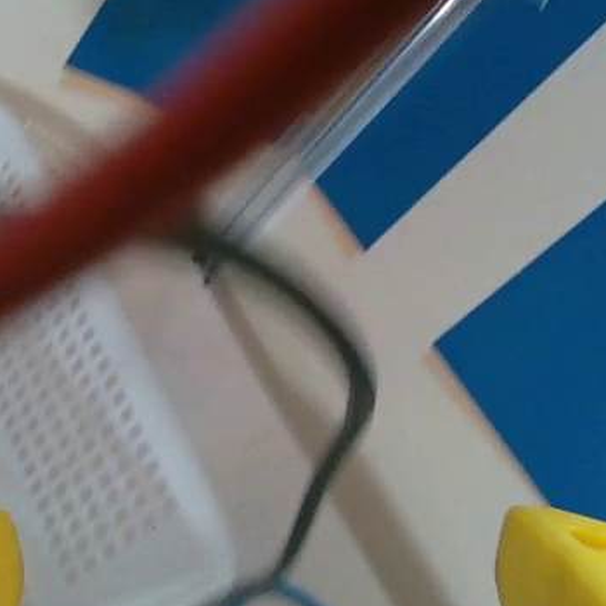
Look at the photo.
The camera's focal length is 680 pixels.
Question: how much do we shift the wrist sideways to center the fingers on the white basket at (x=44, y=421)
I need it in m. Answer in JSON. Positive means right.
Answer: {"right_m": -0.116}

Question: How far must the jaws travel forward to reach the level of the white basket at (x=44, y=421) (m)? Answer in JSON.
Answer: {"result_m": 0.238}

